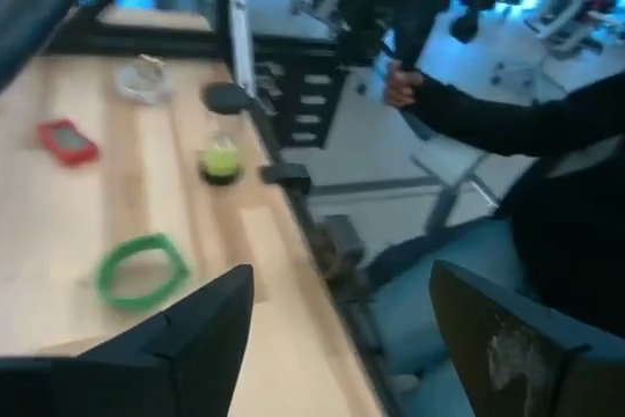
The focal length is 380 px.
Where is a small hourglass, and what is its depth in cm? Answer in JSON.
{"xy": [223, 96], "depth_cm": 35.9}
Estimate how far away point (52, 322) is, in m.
0.28
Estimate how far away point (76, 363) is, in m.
0.04
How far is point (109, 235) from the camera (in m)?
0.34
